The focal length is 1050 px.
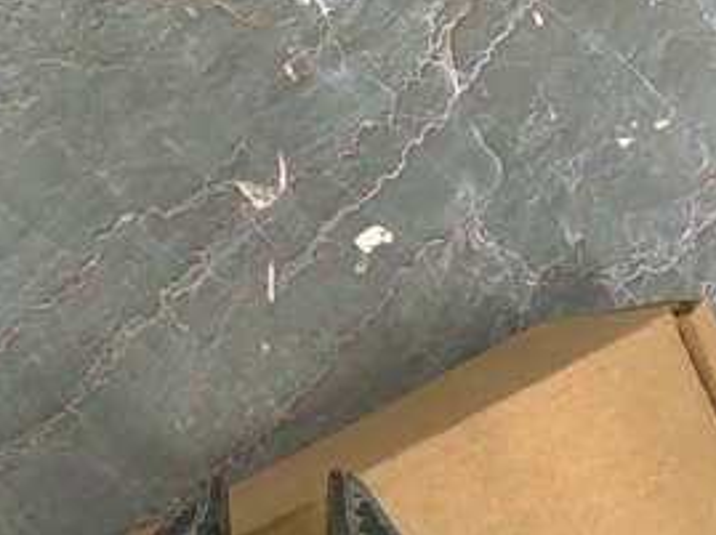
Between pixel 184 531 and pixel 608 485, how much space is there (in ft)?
0.25

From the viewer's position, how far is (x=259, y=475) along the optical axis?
7.74 inches

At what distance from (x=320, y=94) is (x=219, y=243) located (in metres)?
0.04

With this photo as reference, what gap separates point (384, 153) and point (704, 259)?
7.9 cm

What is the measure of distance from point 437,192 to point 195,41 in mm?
58

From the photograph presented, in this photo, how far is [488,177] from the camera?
0.23 meters

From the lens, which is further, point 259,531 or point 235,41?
point 235,41

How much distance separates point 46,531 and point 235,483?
37mm

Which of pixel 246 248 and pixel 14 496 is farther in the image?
pixel 246 248

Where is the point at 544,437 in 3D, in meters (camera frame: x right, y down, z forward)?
(0.029, 0.027, 0.165)

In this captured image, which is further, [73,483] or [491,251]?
[491,251]

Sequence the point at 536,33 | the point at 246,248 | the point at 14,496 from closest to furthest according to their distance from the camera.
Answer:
the point at 14,496, the point at 246,248, the point at 536,33

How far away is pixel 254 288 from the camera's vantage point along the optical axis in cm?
20.7

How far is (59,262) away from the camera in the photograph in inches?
7.70

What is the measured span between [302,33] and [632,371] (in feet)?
0.32

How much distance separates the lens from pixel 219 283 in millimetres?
205

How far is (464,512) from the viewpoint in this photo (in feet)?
0.52

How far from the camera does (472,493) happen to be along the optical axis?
160mm

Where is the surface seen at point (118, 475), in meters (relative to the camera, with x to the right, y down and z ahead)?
(-0.046, 0.039, 0.193)

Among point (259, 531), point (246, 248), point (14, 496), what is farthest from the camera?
point (246, 248)

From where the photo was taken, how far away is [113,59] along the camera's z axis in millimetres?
205

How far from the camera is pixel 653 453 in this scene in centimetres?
17.0

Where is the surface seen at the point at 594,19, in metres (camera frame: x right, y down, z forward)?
(0.052, -0.054, 0.241)
